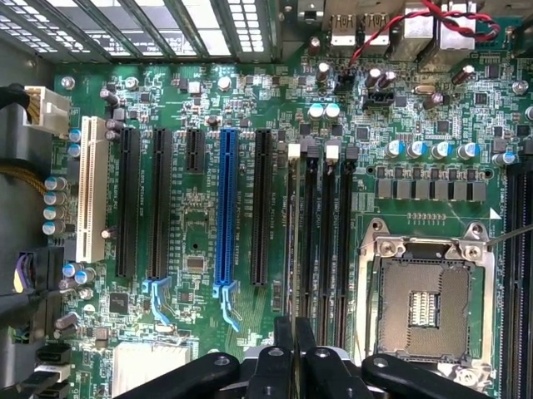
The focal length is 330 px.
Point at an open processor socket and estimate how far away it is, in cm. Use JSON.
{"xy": [420, 304], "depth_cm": 18.8}
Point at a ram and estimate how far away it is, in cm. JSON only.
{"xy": [294, 250], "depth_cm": 19.2}
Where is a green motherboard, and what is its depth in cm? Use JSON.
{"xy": [200, 250], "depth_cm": 20.0}
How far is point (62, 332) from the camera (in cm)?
20.1
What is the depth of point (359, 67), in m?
0.193
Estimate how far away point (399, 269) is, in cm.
18.9
